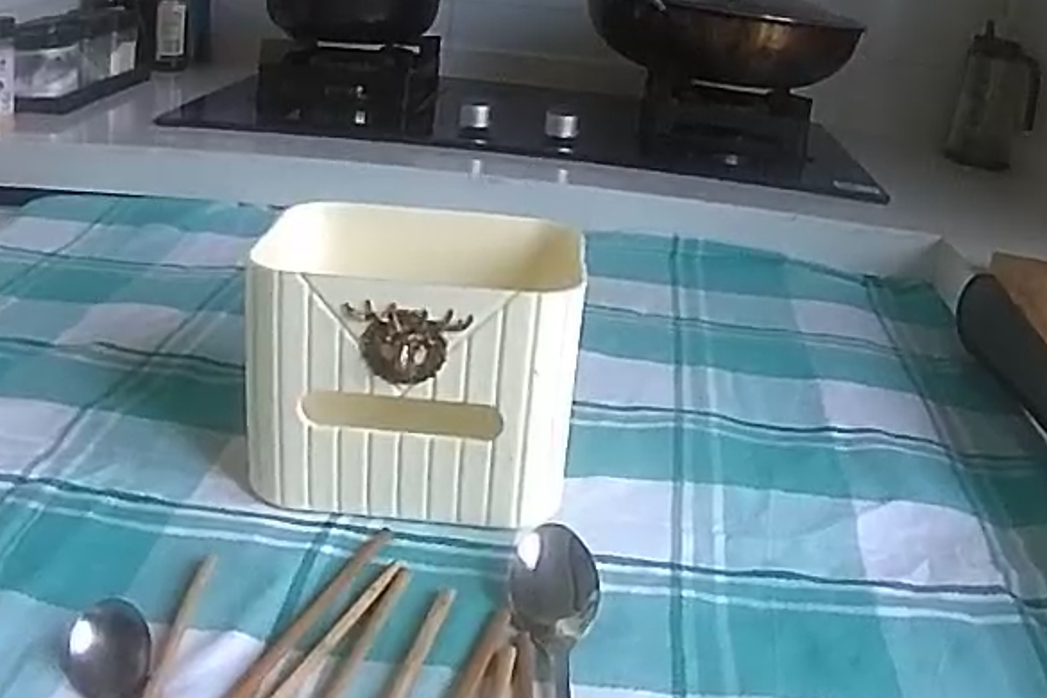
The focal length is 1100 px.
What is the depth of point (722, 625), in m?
0.491
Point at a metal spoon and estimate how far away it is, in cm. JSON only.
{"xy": [552, 589], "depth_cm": 47.0}
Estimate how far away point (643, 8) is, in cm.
106.5
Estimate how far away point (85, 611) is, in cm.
42.6
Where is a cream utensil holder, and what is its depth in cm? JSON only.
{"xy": [412, 346], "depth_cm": 48.9}
